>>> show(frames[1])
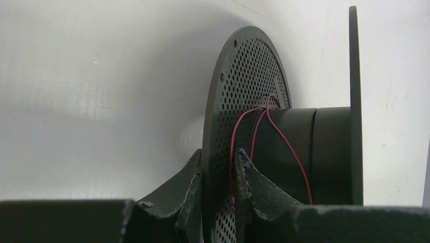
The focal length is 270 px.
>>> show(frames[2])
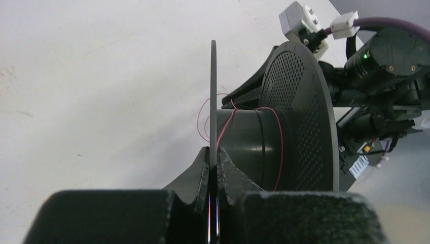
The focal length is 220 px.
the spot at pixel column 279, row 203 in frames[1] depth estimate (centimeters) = 7.5
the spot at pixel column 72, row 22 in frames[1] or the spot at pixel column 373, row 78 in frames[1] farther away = spot at pixel column 373, row 78 in frames[1]
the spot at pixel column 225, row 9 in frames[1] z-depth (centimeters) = 22.5
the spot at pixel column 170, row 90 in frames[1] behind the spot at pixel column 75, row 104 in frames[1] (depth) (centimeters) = 3.6
